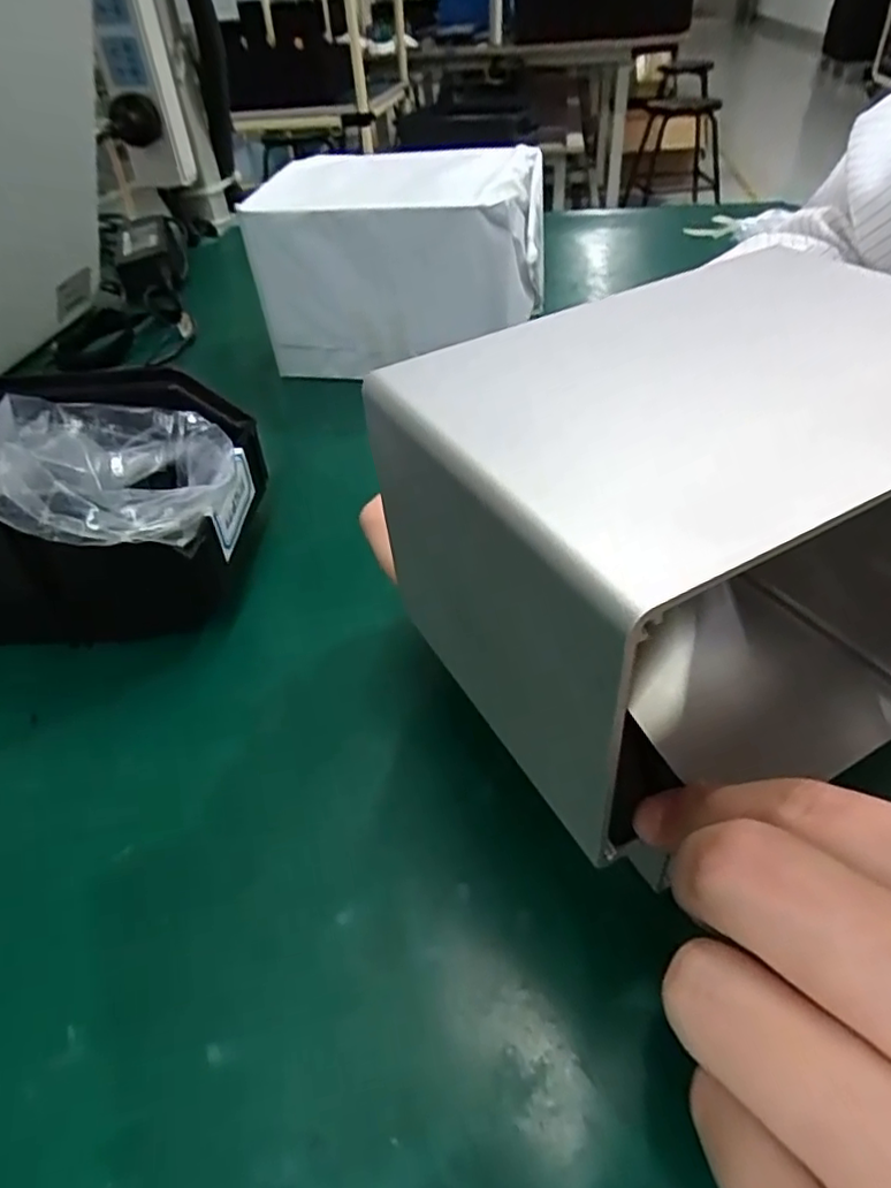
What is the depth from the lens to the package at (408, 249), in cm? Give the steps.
Edges: (246, 257), (544, 257)
True size across the line of sight ≈ 20.0 cm
Apparent size = 544 − 246 = 298 px
Focal length ≈ 680 px
Distance = focal length × true size / apparent size = 680 × 20.0 / 298 = 45.6 cm
